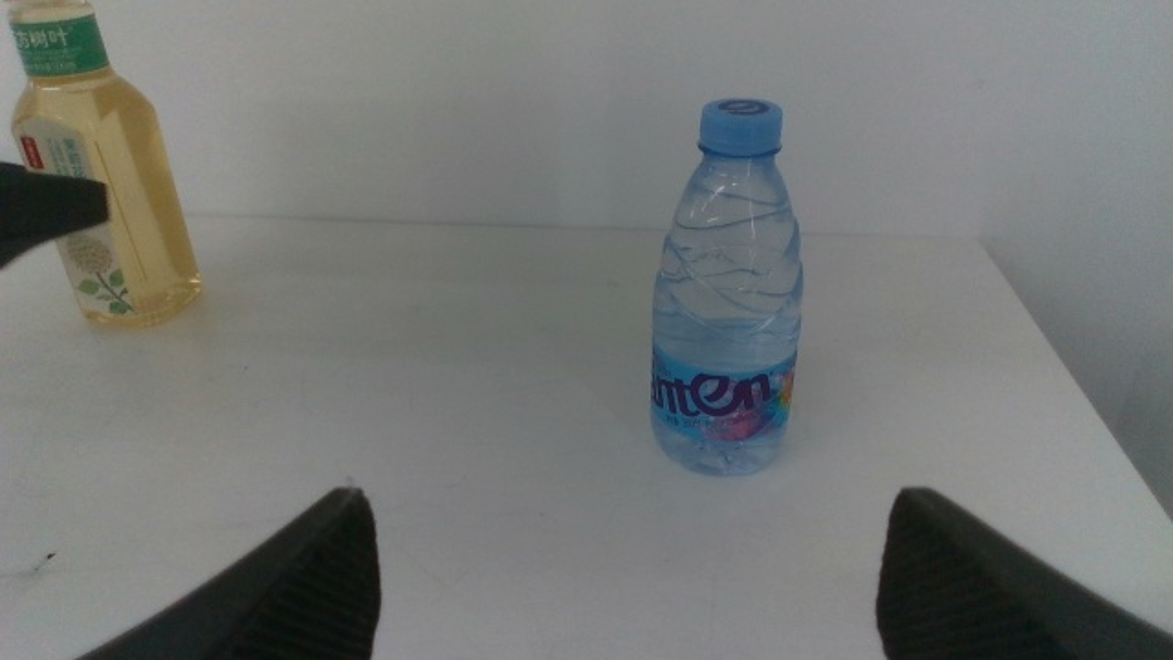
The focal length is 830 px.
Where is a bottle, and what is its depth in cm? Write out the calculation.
Location: (726, 319)
Edges: (717, 474), (738, 99)
Size in the image = √((738 - 717)² + (474 - 99)²) = 376 px
Physical size ≈ 16.5 cm
Depth = focal length × physical size / size in the image = 830 × 16.5 / 376 = 36.4 cm
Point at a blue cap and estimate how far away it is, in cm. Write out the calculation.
Location: (739, 120)
Edges: (701, 128), (781, 128)
Size in the image = 781 - 701 = 80 px
Physical size ≈ 3.0 cm
Depth = focal length × physical size / size in the image = 830 × 3.0 / 80 = 31.1 cm
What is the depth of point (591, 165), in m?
0.610
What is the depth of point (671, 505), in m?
0.365
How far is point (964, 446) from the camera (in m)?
0.401
